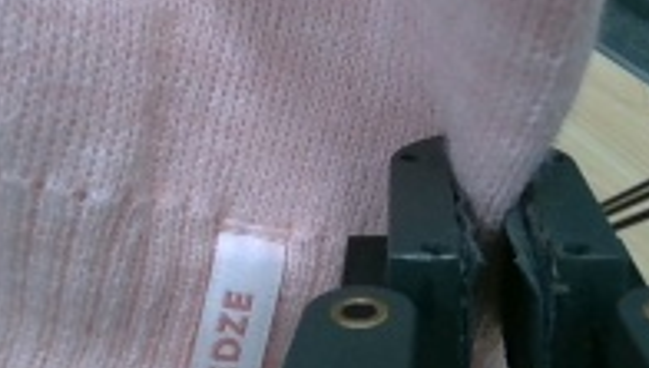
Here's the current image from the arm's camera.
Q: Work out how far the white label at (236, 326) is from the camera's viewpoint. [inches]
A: 5.7
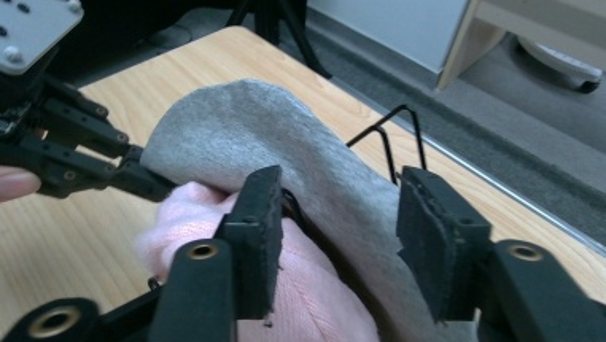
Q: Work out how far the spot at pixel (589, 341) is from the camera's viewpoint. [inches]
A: 1.8
